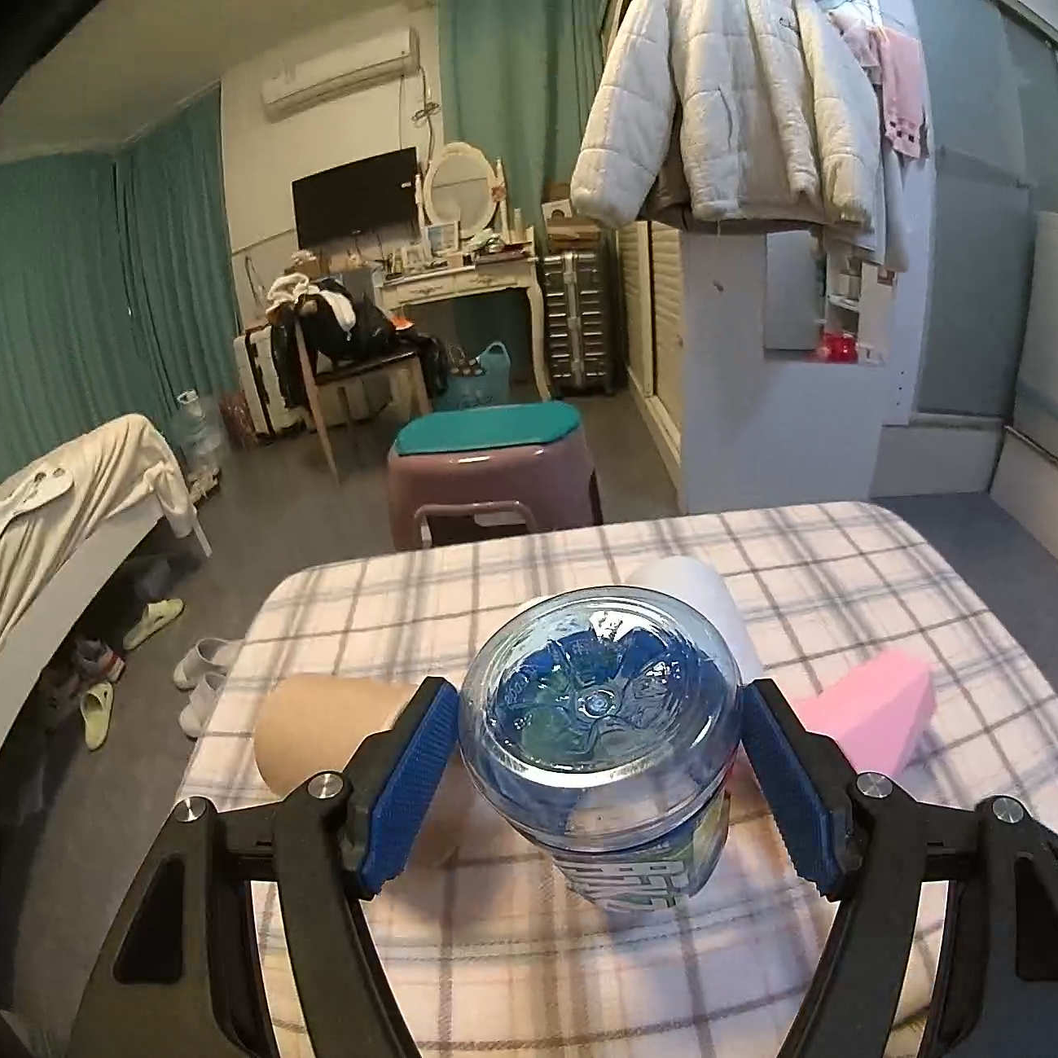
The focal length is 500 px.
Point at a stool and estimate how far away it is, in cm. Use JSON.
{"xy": [519, 460], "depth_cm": 70.4}
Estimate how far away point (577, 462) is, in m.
0.764
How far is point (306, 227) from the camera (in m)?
1.939
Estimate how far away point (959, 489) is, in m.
1.444
